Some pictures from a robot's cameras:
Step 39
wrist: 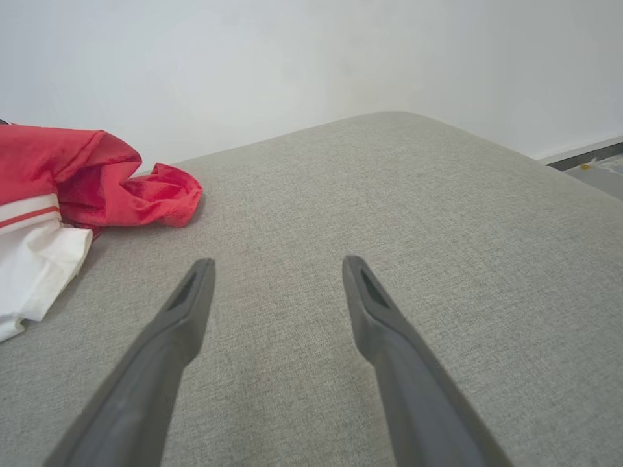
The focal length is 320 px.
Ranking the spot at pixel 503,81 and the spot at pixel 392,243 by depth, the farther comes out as the spot at pixel 503,81.
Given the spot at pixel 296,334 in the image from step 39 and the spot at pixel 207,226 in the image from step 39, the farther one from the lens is the spot at pixel 207,226 in the image from step 39.
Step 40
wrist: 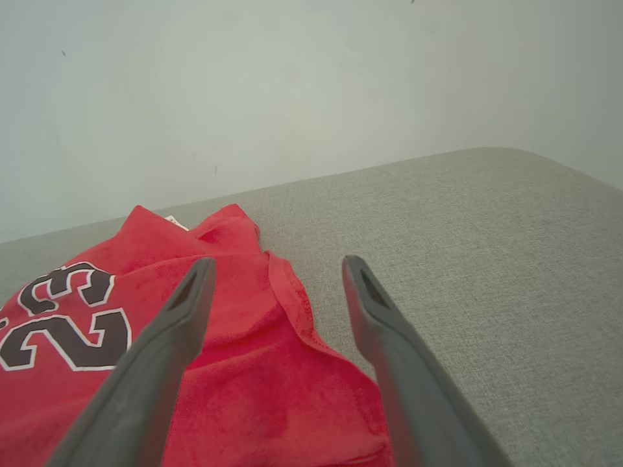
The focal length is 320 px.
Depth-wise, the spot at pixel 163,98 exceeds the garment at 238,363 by 0.371 meters.
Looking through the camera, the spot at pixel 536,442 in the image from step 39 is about 0.129 meters away.
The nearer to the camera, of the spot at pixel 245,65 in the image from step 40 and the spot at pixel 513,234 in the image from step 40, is the spot at pixel 513,234 in the image from step 40.
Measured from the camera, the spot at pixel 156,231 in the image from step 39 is 0.266 meters away.
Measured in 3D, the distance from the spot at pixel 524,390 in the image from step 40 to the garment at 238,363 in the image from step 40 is 0.163 meters.
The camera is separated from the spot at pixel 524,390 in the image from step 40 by 0.166 meters.
